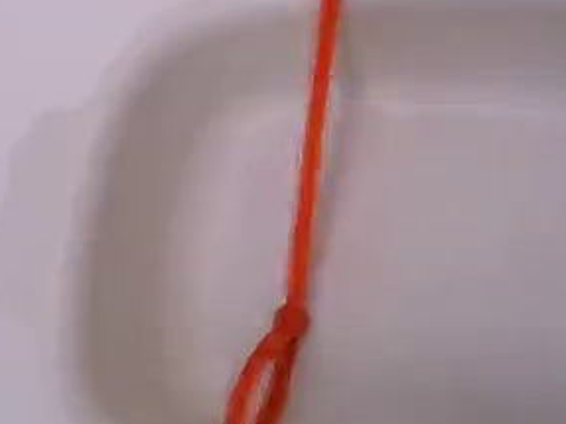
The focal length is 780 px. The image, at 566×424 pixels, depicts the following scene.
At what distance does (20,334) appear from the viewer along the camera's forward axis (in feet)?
0.84

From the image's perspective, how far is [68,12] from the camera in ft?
0.93

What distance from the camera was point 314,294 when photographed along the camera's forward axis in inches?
9.05

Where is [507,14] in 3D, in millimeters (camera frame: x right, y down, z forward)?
(60, -53, 206)

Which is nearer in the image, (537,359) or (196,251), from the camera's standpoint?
(537,359)

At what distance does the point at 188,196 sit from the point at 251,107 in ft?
0.11

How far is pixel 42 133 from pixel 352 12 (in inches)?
4.86

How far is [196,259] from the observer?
0.788 ft

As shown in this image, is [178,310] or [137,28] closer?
[178,310]

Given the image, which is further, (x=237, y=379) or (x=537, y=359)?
(x=237, y=379)

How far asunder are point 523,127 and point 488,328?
58 mm

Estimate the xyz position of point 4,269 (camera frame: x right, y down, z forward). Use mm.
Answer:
(-95, 19, 264)

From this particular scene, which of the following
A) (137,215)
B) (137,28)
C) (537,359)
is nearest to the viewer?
(537,359)

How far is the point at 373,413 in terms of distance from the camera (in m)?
0.22

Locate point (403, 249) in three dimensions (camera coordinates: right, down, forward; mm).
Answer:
(34, 10, 226)

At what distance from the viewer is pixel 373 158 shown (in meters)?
0.23

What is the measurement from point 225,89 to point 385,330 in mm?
87

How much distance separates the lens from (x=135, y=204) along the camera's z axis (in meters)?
0.23

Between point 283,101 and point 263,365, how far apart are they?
81mm

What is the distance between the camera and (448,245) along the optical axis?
22.3 centimetres

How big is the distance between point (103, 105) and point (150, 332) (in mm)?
68

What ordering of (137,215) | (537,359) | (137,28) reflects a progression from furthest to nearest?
1. (137,28)
2. (137,215)
3. (537,359)

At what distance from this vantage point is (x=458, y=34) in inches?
8.52
